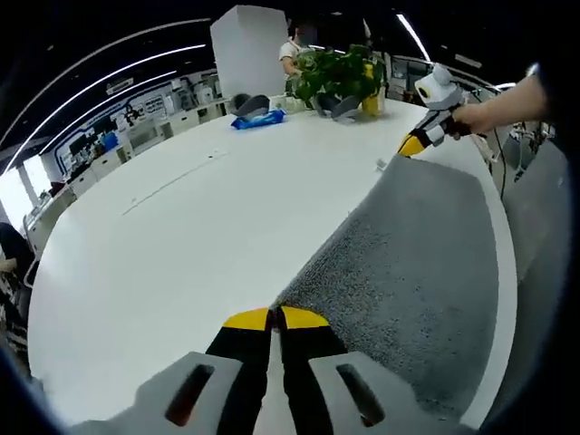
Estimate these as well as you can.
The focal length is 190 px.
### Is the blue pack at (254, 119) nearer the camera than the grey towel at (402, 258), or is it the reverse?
It looks like the grey towel is nearer.

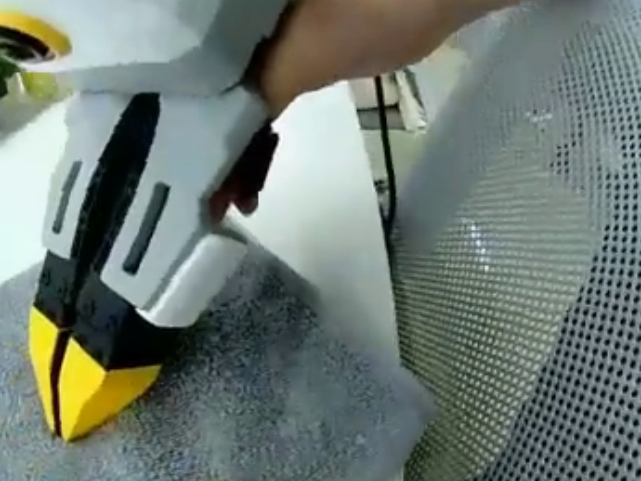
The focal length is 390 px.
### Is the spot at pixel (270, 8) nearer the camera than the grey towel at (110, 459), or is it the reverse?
It looks like the spot at pixel (270, 8) is nearer.

